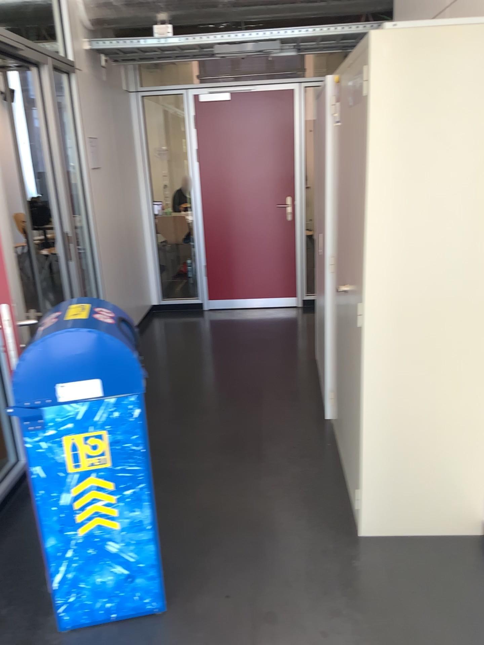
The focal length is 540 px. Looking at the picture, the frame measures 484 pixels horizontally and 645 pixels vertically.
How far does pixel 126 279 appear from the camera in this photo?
488 cm

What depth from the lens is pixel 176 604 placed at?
6.33 feet

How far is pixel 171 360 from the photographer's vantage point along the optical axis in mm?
4211

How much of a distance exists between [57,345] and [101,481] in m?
0.47

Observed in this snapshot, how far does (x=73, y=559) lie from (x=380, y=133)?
1.74 metres

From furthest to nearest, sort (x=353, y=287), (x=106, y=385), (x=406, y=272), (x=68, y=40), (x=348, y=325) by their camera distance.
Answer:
(x=68, y=40)
(x=348, y=325)
(x=353, y=287)
(x=406, y=272)
(x=106, y=385)

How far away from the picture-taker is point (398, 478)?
2.16 m

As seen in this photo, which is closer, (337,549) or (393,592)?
(393,592)

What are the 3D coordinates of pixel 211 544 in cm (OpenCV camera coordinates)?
(-13, 93, 222)

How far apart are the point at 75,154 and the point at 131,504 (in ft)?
8.74

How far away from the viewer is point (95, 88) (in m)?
4.05

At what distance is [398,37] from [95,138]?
9.35ft

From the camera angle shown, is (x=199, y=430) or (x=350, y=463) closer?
(x=350, y=463)

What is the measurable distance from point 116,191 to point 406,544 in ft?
11.9

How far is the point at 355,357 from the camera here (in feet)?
6.71

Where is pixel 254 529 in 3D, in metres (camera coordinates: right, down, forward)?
(0.05, 0.89, 2.30)

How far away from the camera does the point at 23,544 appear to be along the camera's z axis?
7.45ft

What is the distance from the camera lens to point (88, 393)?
5.35 feet

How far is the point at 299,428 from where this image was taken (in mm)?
3121

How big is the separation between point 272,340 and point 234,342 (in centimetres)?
32

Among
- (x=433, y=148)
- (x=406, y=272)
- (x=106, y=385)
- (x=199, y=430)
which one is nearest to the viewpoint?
(x=106, y=385)

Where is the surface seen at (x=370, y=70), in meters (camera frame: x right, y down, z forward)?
(0.41, -0.81, 1.73)

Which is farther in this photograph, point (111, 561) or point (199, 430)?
point (199, 430)
